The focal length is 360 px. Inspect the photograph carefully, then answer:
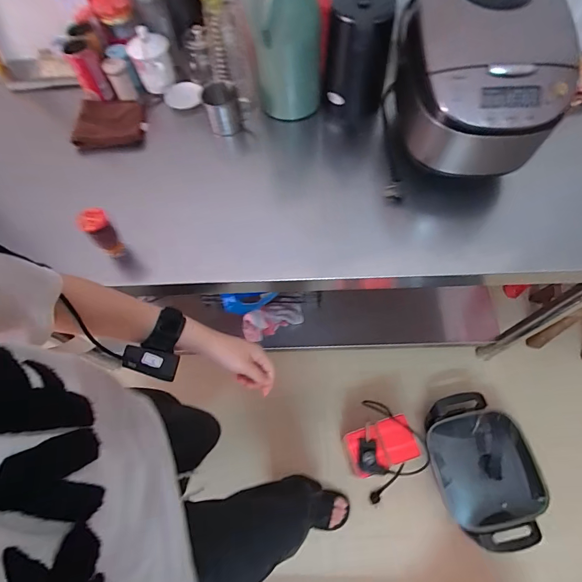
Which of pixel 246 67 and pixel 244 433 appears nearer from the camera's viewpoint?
pixel 246 67

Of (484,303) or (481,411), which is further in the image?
(484,303)

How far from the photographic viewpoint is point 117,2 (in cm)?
75.7

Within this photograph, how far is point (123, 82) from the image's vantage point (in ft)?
2.633

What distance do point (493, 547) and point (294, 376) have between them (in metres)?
0.733

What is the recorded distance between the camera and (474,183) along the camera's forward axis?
749mm

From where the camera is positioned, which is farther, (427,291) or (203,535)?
(427,291)

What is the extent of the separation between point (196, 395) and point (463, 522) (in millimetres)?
899

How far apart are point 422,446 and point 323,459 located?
0.326m

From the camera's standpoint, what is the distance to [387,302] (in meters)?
1.195

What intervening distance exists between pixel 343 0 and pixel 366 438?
106.0 cm

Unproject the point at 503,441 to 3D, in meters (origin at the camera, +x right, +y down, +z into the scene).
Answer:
(0.699, 0.496, 1.180)

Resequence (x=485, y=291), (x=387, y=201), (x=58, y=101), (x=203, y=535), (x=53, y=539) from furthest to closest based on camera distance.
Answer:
1. (x=485, y=291)
2. (x=58, y=101)
3. (x=387, y=201)
4. (x=203, y=535)
5. (x=53, y=539)

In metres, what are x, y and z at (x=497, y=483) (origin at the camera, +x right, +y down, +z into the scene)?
(0.621, 0.580, 1.081)

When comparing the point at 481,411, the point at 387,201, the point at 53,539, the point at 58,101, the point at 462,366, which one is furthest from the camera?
the point at 462,366

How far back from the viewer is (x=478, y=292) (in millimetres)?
1524

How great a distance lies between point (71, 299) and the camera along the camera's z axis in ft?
1.392

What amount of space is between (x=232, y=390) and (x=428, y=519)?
28.41 inches

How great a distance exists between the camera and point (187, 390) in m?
1.192

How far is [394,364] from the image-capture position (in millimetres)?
1272

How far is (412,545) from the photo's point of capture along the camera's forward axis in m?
1.075

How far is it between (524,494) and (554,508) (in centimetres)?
21.2

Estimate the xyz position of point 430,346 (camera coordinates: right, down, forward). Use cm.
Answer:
(47.7, 19.0, 123.0)
